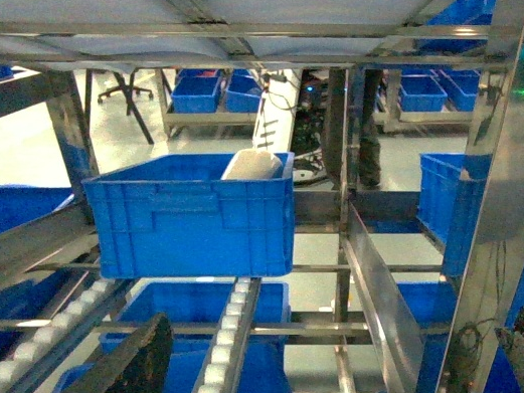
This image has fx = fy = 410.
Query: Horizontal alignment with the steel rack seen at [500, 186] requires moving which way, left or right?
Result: right
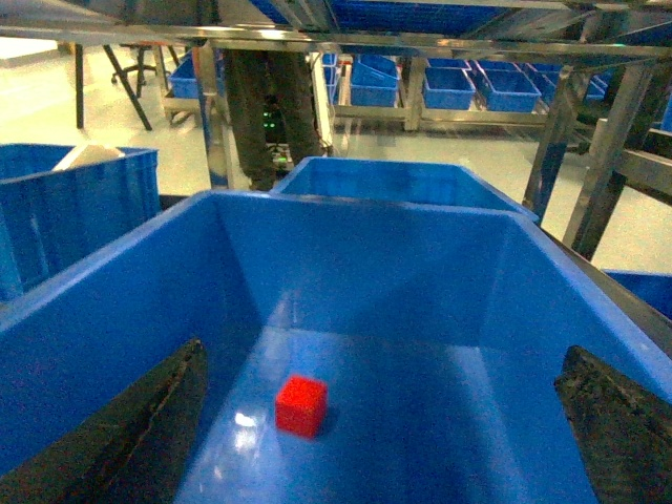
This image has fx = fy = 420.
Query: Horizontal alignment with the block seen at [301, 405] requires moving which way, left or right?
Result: left
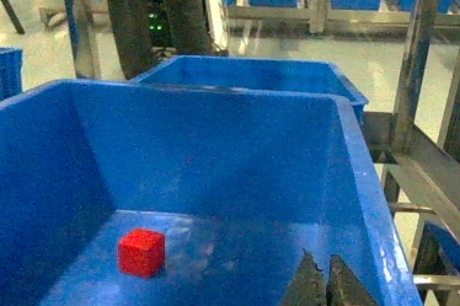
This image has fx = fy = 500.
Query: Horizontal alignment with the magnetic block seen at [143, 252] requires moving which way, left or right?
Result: left
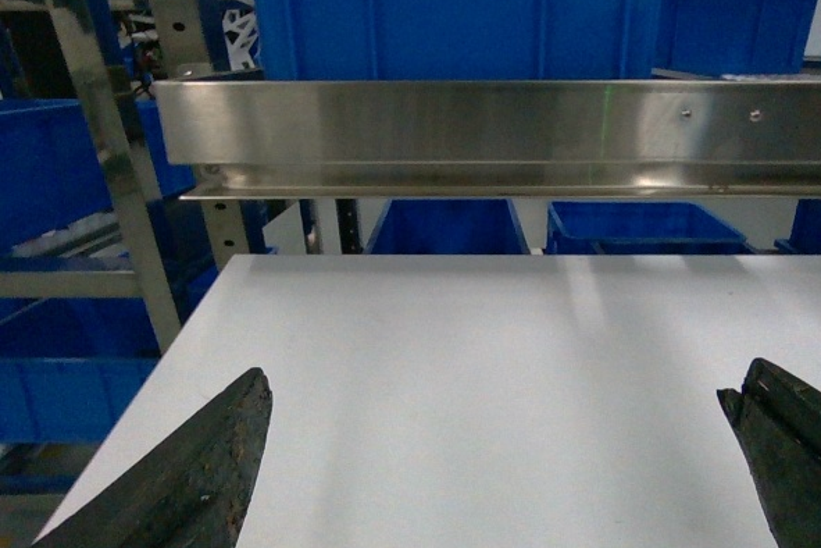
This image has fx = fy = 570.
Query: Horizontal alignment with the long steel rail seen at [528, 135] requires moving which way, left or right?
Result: right
